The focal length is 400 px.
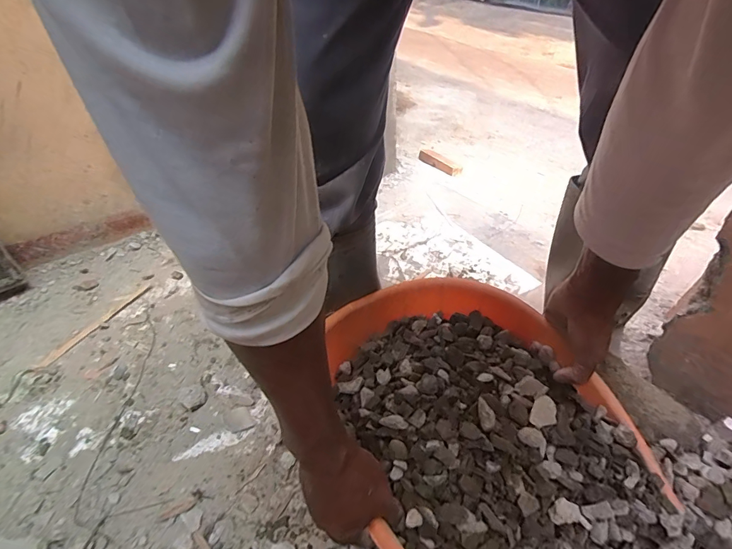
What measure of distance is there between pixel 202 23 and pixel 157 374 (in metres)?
0.783

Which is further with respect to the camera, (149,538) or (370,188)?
(149,538)

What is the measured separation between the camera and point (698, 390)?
0.585 metres

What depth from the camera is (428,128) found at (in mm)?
1773

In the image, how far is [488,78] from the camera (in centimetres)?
228.5

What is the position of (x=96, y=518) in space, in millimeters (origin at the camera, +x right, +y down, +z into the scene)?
(-388, 351, 578)

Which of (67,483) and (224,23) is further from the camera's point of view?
(67,483)

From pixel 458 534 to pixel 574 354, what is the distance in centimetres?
24.2

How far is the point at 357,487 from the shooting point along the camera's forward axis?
34.8 cm

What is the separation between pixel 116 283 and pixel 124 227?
0.609ft

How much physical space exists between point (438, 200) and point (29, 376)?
1.076m

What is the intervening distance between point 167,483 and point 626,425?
2.101ft

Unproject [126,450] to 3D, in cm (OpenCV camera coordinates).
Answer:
(-39.6, 29.2, 66.4)

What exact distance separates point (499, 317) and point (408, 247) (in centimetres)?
50.5

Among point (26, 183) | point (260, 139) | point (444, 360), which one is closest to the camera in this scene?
point (260, 139)

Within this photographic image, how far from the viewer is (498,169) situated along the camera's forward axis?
149.7cm

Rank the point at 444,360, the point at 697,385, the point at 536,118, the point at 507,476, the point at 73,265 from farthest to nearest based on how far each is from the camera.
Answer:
1. the point at 536,118
2. the point at 73,265
3. the point at 697,385
4. the point at 444,360
5. the point at 507,476

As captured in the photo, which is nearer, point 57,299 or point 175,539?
point 175,539

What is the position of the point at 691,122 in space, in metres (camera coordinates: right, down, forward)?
(0.206, -0.097, 0.255)

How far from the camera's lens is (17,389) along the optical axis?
774 mm

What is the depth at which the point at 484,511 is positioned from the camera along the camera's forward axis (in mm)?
408

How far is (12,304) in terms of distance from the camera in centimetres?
94.5

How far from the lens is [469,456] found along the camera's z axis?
441 mm
